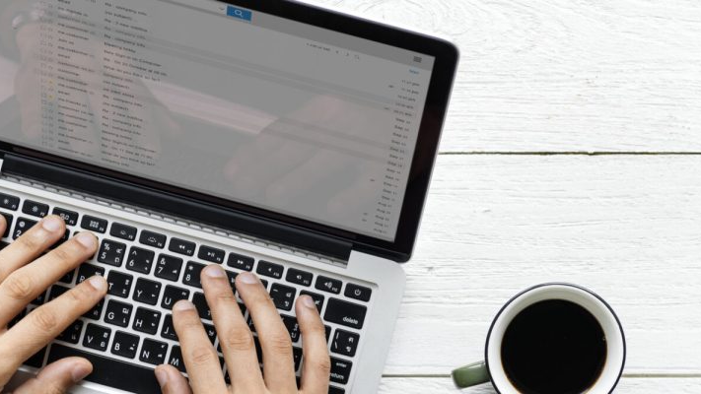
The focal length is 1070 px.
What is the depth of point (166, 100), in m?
0.630
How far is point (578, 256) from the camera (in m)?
0.748
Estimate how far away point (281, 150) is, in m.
0.636
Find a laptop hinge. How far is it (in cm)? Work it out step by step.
Location: (175, 205)
Edges: (2, 160), (350, 250)
Size in the image = √((350 - 2)² + (250 - 160)²) = 359 px
Physical size ≈ 22.6 cm
Depth = focal length × physical size / size in the image = 1070 × 22.6 / 359 = 67.4 cm
